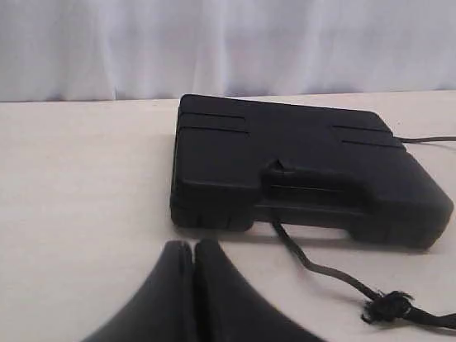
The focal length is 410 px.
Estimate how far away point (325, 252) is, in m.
0.395
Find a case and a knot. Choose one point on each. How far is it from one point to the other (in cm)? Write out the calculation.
Case: at (298, 165), depth ≈ 39.8 cm
Knot: at (390, 306), depth ≈ 32.9 cm
Gap in the image plane ≈ 12.7 cm
Depth gap = 39.8 - 32.9 = 6.9 cm
Distance = √(gap in the image plane² + depth gap²) = √(12.7² + 6.9²) = 14.5 cm
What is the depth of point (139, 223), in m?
0.411
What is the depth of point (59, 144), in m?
0.531
